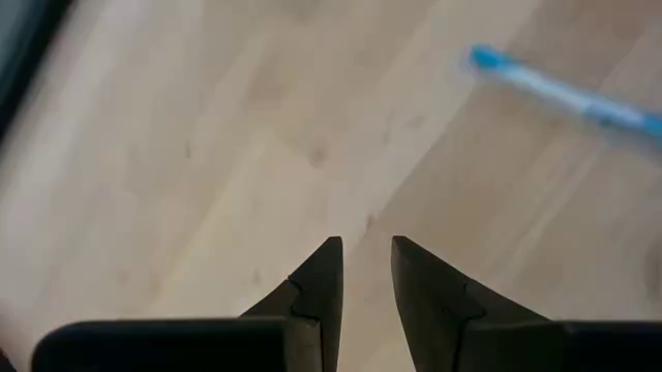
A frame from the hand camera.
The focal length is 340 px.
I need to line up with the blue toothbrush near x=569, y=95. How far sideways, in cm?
About 10.4 cm right.
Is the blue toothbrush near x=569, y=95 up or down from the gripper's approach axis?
It's up in the gripper's frame.
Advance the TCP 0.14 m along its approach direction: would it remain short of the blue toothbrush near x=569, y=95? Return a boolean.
false
